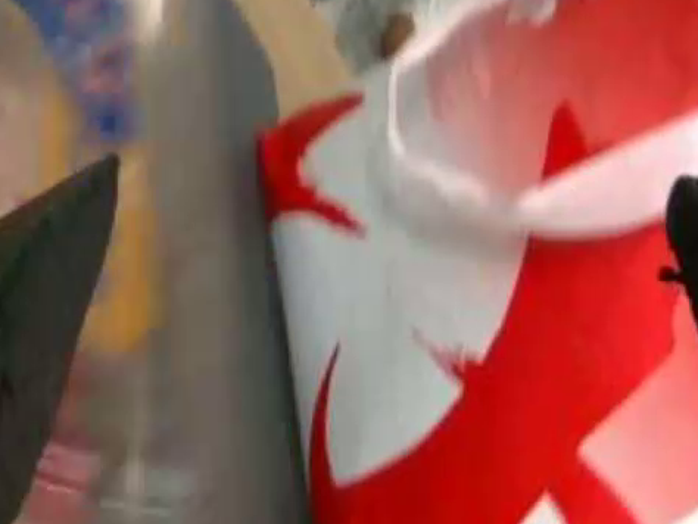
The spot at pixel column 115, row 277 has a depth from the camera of 11.3 inches.
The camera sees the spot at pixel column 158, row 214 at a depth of 13.2 inches.
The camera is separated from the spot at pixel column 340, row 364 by 14.5 inches.
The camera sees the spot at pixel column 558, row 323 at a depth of 11.9 inches.
